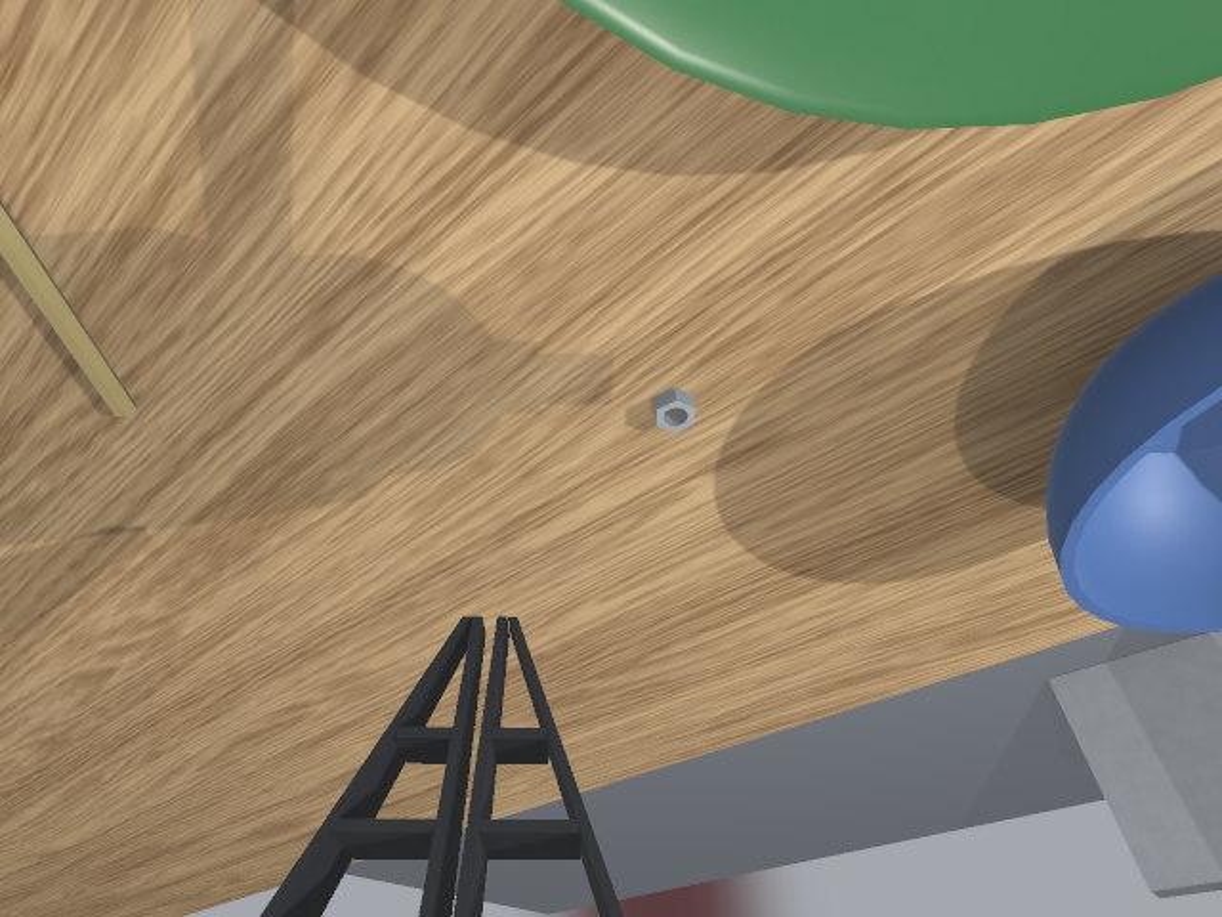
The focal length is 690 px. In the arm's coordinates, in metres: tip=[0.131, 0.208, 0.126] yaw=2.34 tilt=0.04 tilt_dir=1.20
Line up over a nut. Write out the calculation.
Nut: pixel (674, 402)
Going straight down, the gripper lands at: (522, 350)
Gap right in the image ≈ 0.038 m
Gap up in the image ≈ -0.011 m
Image right, in the arm's axes = (cos(yaw), sin(yaw)) = (cos(2.34), sin(2.34)) = (-0.696, 0.718)
Image up, in the arm's axes = (-sin(yaw), cos(yaw)) = (-0.718, -0.696)
Move = gap right × image right + gap up × image up = 0.038 × (-0.696, 0.718) + (-0.011) × (-0.718, -0.696) = (-0.019, 0.035) m
Goal = tip + move = (0.131, 0.208) + (-0.019, 0.035) = (0.112, 0.243) m
Distance to move = √((-0.019)² + 0.035²) = 0.040 m
Already lined up (within 0.02 m)? 0.040 ≥ 0.02, so no
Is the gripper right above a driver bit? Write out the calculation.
Driver bit: pixel (62, 316)
Going straight down, the gripper lands at: (522, 350)
Gap right in the image ≈ -0.098 m
Gap up in the image ≈ 0.012 m
Image right, in the arm's axes = (cos(yaw), sin(yaw)) = (cos(2.34), sin(2.34)) = (-0.696, 0.718)
Image up, in the arm's axes = (-sin(yaw), cos(yaw)) = (-0.718, -0.696)
Move = gap right × image right + gap up × image up = -0.098 × (-0.696, 0.718) + 0.012 × (-0.718, -0.696) = (0.060, -0.079) m
Goal = tip + move = (0.131, 0.208) + (0.060, -0.079) = (0.191, 0.129) m
Distance to move = √(0.060² + (-0.079)²) = 0.099 m
Lined up (within 0.02 m)? 0.099 ≥ 0.02, so no
